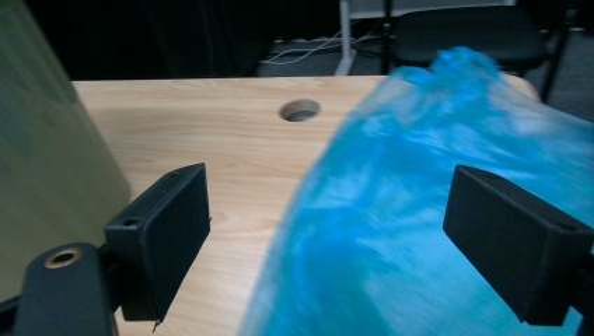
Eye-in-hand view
Work out how far the blue bag located at (433, 210) is from the camera's viewpoint. 0.221m
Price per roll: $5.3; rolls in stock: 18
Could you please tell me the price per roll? $5.3 per roll
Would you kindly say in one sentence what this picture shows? The picture shows a robot gripper's view of a table with a crumpled blue bag or sheet lying on it.
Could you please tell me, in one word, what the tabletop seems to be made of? Wood
How far off is the surface at (234, 53) from the blue bag located at (433, 210)? 1.545m
i need the depth for the surface at (273, 35) 2.105m
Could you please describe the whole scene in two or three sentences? A crumpled, translucent blue sheet or bag lies across a light wooden table that has a round hole in its top. Two dark gripper fingers reach in from the left and right, and a pale greenish object stands at the left edge. Behind the table there are a dark chair, some cables and dark fabric.
